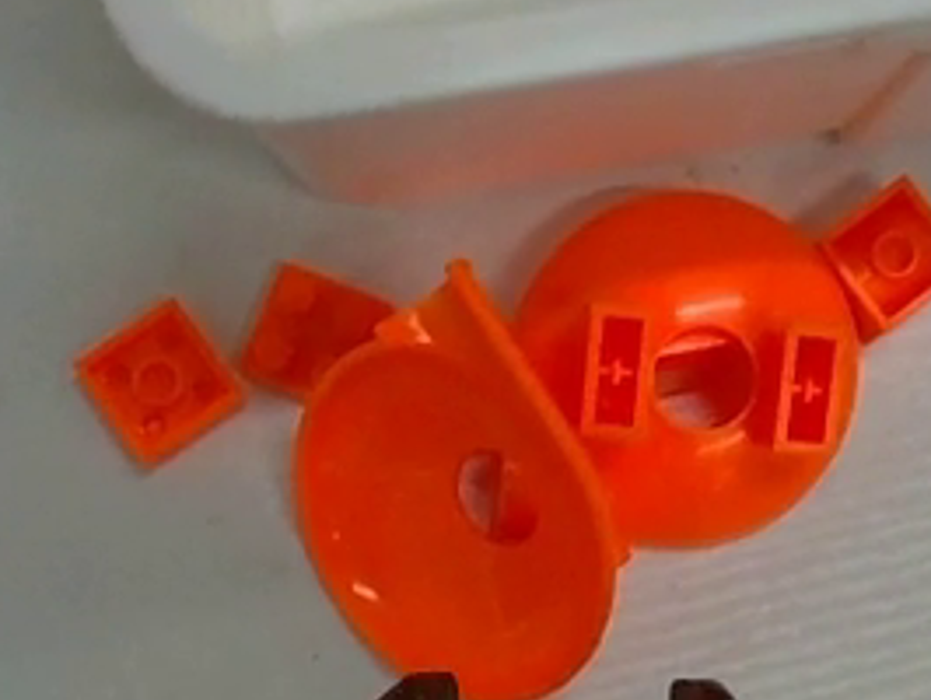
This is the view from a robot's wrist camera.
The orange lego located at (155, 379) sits 17.7 cm from the camera.
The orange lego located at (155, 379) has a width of 1.6 cm.
